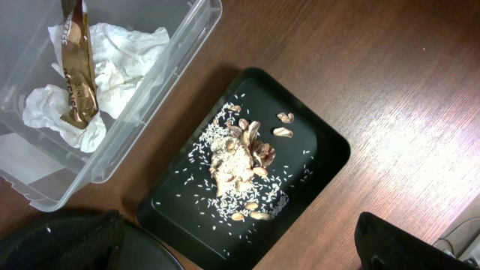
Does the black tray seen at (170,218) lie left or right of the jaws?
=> left
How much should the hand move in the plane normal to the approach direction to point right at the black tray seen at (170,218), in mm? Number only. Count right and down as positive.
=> -106, 205
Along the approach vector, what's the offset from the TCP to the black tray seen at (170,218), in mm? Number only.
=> 217
